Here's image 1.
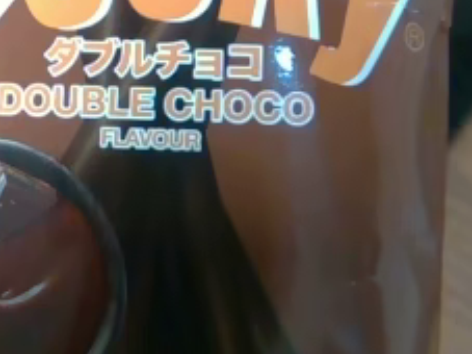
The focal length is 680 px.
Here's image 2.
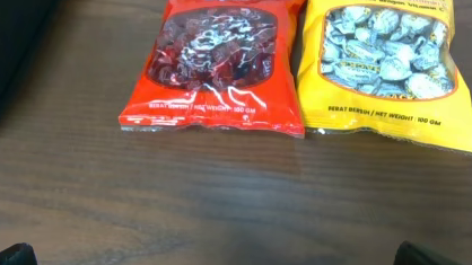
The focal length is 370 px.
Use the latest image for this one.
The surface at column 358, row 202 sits 21.0 cm from the camera.
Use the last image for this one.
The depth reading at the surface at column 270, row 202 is 21.0 cm.
